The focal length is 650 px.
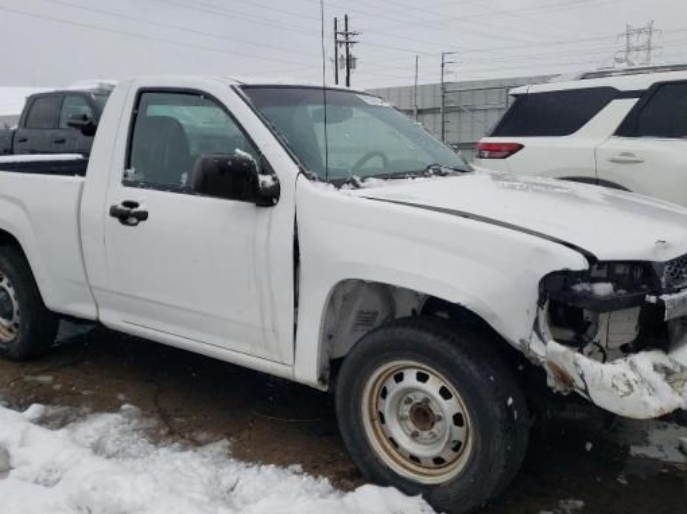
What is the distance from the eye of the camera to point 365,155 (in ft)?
11.4

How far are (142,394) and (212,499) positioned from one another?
141cm

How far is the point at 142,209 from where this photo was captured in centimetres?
345

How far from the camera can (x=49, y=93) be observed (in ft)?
35.9

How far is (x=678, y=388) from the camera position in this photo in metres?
2.40

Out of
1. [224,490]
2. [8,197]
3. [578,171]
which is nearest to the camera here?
[224,490]

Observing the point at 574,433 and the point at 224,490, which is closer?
the point at 224,490

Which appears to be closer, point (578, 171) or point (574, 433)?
point (574, 433)

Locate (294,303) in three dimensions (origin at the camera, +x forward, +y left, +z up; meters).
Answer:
(2.96, 0.22, -0.21)

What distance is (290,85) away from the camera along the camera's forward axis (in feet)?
12.0

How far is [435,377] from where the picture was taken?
2646 millimetres

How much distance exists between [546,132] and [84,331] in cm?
451

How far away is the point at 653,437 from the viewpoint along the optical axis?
3453 mm

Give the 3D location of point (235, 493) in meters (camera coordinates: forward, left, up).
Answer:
(2.85, 0.48, -1.04)

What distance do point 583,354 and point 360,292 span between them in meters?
1.00

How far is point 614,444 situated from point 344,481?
1.46 metres

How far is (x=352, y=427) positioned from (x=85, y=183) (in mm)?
2159

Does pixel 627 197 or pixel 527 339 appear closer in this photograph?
pixel 527 339

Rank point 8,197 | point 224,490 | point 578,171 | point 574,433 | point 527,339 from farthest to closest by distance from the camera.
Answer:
point 578,171
point 8,197
point 574,433
point 224,490
point 527,339

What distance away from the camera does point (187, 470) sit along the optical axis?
3.03 m

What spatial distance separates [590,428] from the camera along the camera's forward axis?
3563 millimetres

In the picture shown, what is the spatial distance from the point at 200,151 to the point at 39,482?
1791 millimetres

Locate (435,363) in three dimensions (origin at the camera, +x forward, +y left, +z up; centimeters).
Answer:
(257, -36, -42)
